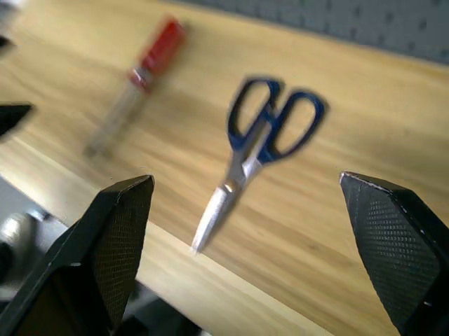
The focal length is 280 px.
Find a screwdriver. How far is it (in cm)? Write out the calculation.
Position in the image: (156, 57)
Opposite edges: (87, 154), (180, 24)
Apparent span = sqrt((180 - 87)^2 + (154 - 24)^2) = 160 px
Physical span ≈ 18.5 cm
Depth = focal length * physical span / apparent span = 280 * 18.5 / 160 = 32.4 cm
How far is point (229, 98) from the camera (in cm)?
27.7
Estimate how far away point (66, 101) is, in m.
0.335
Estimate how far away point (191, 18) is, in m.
0.326
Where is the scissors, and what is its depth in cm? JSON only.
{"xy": [255, 150], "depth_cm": 25.4}
